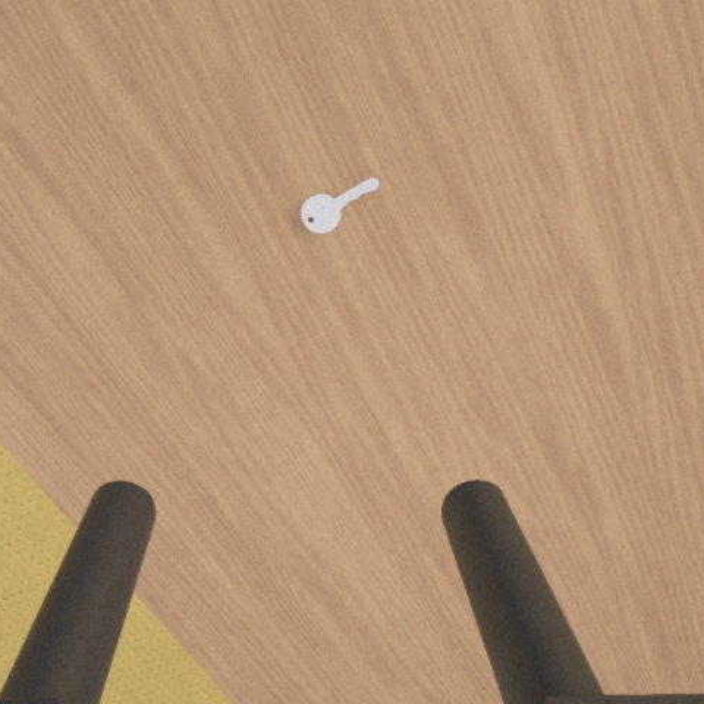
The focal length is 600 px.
Relative to where the jaws point in the wrist view, the key is 0.5 cm up.
The remaining forward travel before the fingers are even with the key is 29.0 cm.
Pixel (231, 189) lies ahead of the gripper tips, along the gripper axis, by 29.8 cm.
The alignment correction needed for pixel (231, 189) in the tool frame is 4.1 cm to the left and 1.4 cm up.
